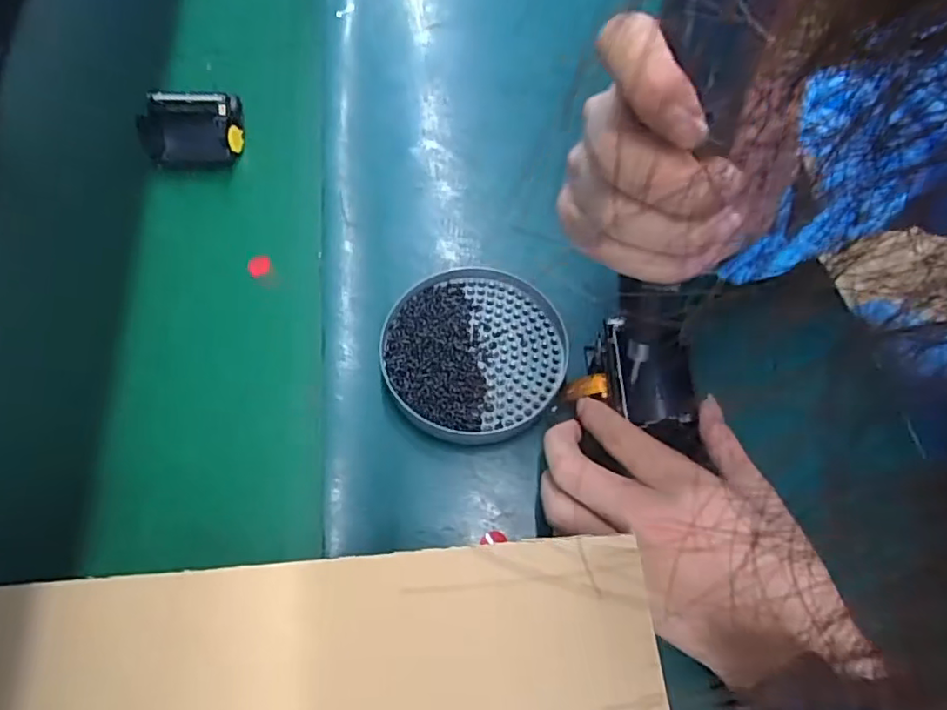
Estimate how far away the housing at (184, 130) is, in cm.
45.8
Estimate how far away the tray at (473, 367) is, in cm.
36.4
